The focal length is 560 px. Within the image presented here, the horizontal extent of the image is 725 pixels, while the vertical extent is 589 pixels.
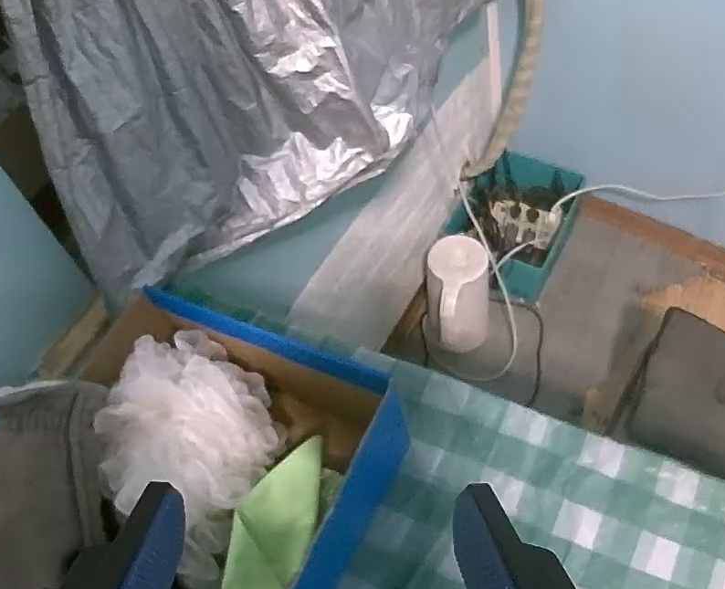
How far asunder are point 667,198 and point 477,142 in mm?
494

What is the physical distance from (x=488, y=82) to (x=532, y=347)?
2.076 ft

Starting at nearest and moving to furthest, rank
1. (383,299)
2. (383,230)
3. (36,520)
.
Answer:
(36,520) < (383,230) < (383,299)

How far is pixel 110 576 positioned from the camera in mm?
79

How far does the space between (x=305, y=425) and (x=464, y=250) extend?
73.2cm

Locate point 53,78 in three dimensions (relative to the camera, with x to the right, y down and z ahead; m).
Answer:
(-0.247, -0.185, 0.387)

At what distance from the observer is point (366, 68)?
0.608 m

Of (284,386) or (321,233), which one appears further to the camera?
(321,233)

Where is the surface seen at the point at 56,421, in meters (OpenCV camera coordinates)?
(-0.200, 0.080, 0.322)

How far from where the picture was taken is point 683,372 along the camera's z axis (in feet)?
2.880

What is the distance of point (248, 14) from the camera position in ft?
1.597

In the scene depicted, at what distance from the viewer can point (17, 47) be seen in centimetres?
34.6

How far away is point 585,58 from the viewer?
108.0cm

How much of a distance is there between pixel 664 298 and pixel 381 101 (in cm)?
97.8

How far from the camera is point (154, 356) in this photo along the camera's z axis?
1.207 ft

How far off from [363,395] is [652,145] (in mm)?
1107

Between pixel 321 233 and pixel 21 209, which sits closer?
pixel 21 209

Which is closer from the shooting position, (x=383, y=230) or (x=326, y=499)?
(x=326, y=499)

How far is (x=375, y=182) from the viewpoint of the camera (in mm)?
972

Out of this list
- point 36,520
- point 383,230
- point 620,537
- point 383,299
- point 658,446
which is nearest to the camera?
point 36,520

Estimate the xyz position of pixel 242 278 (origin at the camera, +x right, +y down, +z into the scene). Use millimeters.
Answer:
(-163, -24, 753)

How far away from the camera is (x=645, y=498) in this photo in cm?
36.6

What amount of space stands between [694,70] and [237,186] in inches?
37.34
